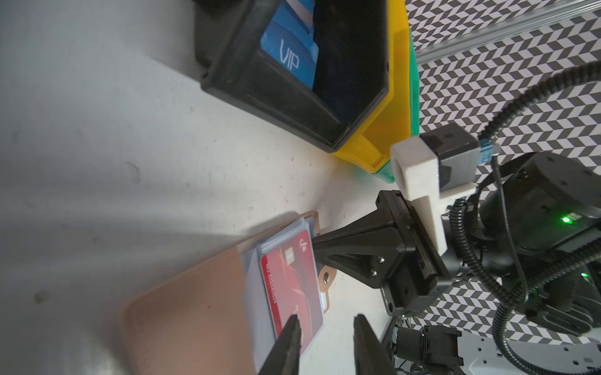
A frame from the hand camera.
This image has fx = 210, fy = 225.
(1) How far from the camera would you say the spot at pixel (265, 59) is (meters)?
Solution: 0.098 metres
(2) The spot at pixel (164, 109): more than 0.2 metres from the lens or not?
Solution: No
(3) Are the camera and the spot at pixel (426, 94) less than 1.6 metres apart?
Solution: Yes
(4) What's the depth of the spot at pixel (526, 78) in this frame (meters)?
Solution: 0.609 metres
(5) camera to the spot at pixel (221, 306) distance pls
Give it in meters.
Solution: 0.125 metres
